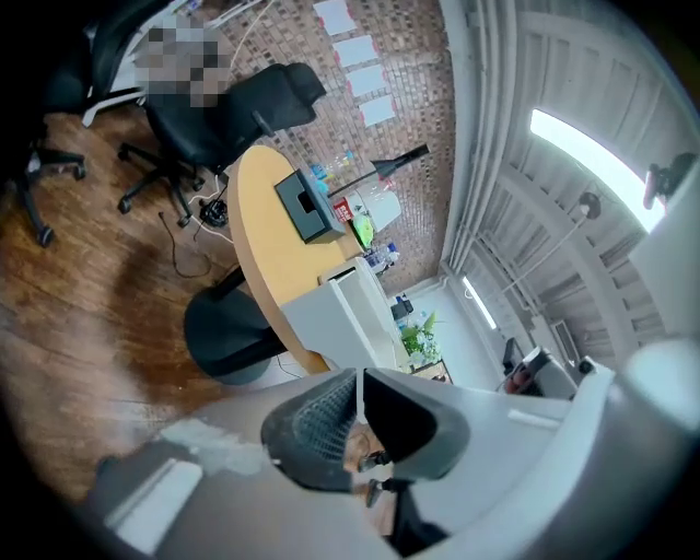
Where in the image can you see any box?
[348, 321]
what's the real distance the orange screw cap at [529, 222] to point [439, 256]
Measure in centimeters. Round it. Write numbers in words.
no orange screw cap visible
